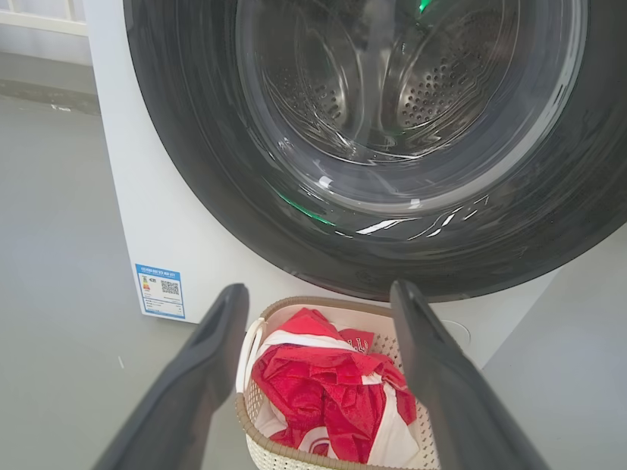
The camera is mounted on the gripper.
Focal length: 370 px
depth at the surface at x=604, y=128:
0.319 metres
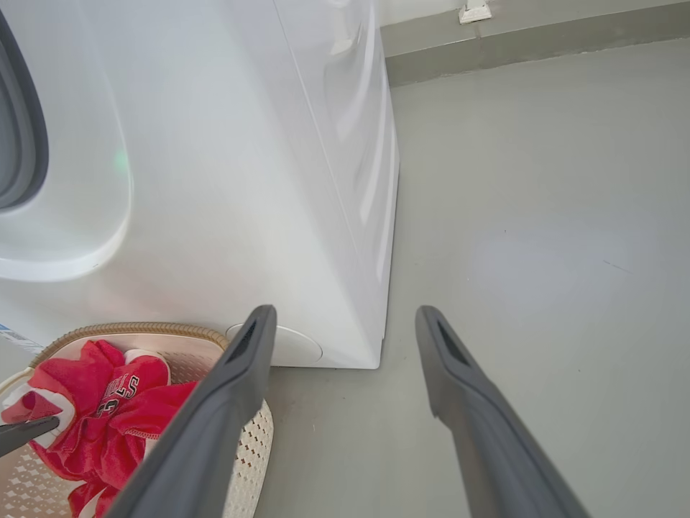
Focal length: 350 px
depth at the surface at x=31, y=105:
0.228 metres
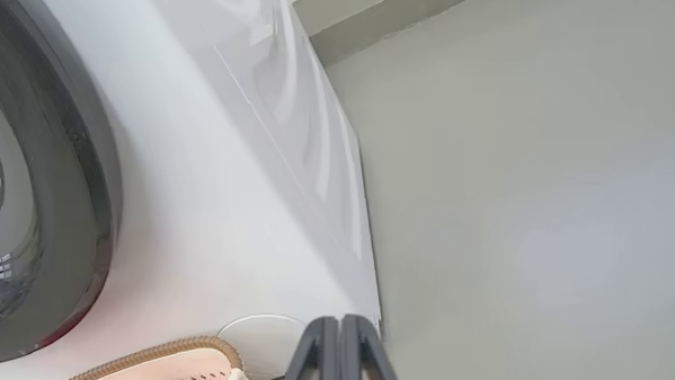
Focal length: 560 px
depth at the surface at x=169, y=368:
0.587 metres
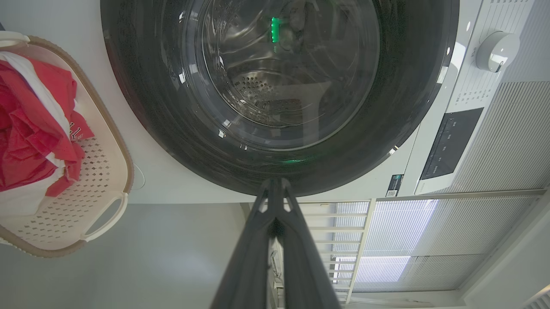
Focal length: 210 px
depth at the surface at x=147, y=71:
0.309 metres
